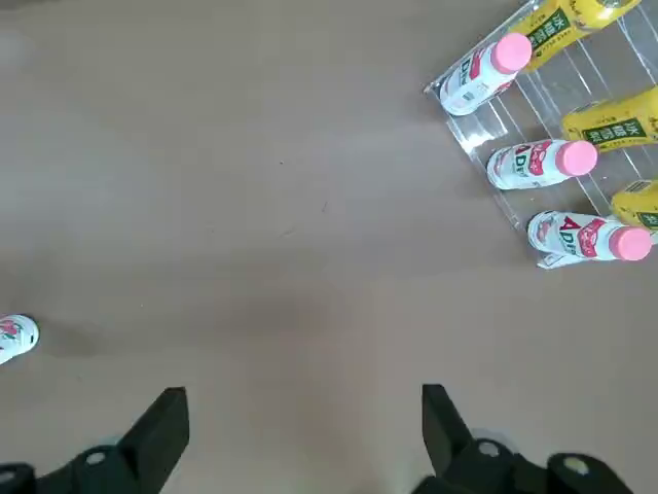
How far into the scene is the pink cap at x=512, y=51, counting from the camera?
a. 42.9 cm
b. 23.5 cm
a

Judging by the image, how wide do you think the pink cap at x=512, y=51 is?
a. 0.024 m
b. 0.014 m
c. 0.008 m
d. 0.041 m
d

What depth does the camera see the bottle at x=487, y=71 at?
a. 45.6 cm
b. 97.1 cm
a

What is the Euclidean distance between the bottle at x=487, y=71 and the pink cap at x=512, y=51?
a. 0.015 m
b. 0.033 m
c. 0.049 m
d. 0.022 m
b

